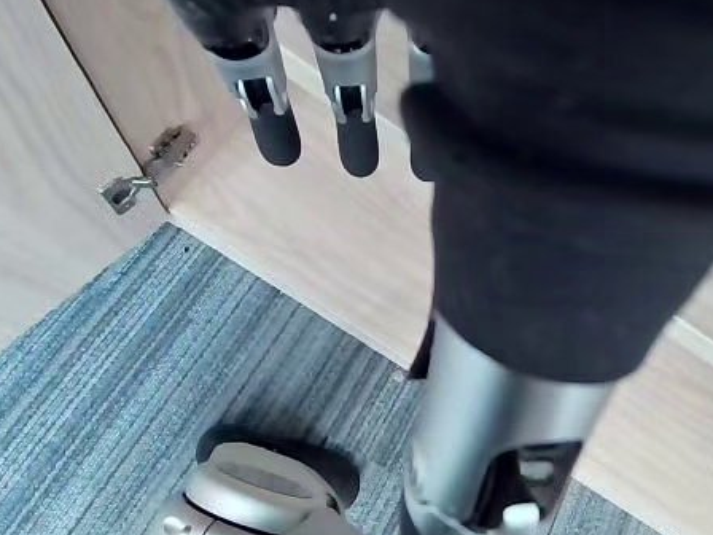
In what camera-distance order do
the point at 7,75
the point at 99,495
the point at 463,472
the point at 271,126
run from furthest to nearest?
the point at 99,495
the point at 7,75
the point at 271,126
the point at 463,472

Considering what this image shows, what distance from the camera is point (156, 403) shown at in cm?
57.9

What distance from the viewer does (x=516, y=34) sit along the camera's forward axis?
0.043 meters

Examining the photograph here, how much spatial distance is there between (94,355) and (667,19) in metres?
0.639

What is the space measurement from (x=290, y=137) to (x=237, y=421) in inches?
18.60

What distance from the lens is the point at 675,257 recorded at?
4.4 centimetres

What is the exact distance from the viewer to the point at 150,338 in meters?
0.595

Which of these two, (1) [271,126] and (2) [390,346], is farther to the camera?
(2) [390,346]

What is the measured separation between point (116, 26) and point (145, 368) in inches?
15.27

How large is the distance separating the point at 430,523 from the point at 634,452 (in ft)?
2.084

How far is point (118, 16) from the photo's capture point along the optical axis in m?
0.312

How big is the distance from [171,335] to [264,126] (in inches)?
18.67

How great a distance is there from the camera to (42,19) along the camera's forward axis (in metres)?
0.272

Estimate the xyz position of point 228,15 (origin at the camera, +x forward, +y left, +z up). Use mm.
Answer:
(83, 21, 42)

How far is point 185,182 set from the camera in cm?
55.8

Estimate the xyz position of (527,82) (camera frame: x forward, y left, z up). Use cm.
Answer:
(4.3, -1.6, 1.7)

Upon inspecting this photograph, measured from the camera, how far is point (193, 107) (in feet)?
1.520

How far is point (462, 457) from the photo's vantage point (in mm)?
63

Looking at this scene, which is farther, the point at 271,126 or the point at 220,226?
the point at 220,226

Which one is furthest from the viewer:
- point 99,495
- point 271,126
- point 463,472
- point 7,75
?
point 99,495

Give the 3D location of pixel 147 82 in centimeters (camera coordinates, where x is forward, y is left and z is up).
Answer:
(38.1, 15.4, 13.9)

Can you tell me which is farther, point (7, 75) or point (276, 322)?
point (276, 322)

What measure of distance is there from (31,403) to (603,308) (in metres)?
0.648
